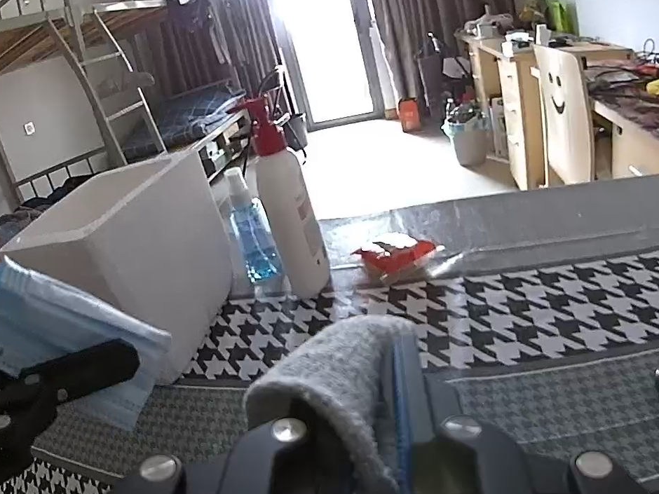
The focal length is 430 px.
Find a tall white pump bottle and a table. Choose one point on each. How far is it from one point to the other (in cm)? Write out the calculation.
Tall white pump bottle: pixel (292, 220), depth ~ 38.8 cm
Table: pixel (582, 298), depth ~ 33.8 cm
Difference across the image ~ 26.3 cm
Depth difference = 38.8 - 33.8 = 5.0 cm
Straight-line distance = sqrt(difference across the image**2 + depth difference**2) = sqrt(26.3**2 + 5.0**2) = 26.8 cm
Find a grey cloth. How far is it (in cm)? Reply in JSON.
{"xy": [343, 375], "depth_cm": 8.8}
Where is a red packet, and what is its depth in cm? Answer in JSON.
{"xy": [392, 252], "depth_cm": 42.1}
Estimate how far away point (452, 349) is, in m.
0.327
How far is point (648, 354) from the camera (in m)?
0.266
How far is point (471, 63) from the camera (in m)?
2.772
